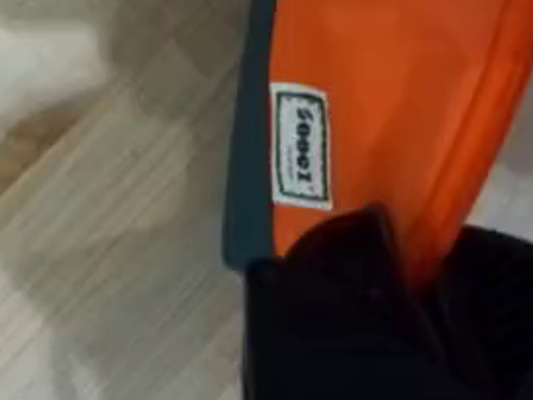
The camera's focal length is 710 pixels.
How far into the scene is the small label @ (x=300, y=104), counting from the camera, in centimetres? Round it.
20
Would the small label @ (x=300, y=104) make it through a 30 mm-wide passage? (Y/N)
Y
